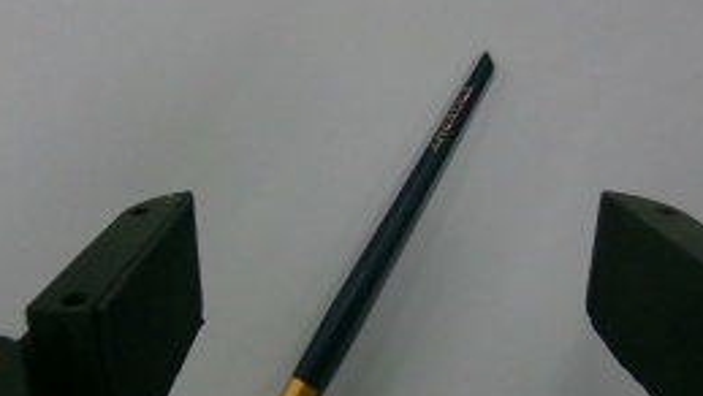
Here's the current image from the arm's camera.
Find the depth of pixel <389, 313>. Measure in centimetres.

15.6 centimetres

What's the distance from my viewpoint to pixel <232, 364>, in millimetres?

153 millimetres

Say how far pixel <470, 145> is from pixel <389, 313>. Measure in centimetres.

5.4 centimetres

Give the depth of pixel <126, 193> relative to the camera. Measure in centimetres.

17.2 centimetres

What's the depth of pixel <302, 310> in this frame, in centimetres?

15.7 centimetres

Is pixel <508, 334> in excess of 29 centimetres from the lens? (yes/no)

no

